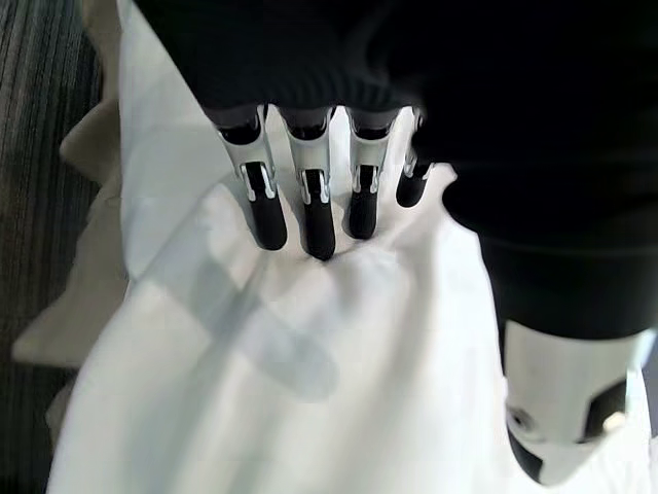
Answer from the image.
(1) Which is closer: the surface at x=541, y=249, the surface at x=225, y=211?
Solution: surface at x=541, y=249
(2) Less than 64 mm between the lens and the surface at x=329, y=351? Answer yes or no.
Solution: No.
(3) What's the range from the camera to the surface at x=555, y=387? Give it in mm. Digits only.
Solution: 56
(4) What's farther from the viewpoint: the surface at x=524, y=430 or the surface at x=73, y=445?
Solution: surface at x=73, y=445
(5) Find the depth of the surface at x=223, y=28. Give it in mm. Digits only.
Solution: 58
